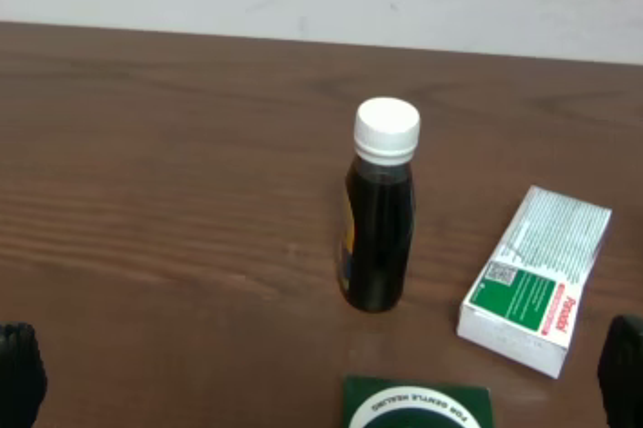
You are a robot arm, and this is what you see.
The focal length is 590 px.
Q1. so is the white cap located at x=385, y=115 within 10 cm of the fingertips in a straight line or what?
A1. Nope.

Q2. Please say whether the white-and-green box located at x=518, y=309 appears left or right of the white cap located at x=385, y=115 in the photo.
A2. Right.

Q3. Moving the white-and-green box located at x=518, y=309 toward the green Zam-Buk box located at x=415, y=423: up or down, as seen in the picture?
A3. Down.

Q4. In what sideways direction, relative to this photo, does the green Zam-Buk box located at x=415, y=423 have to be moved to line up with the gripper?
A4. Left.

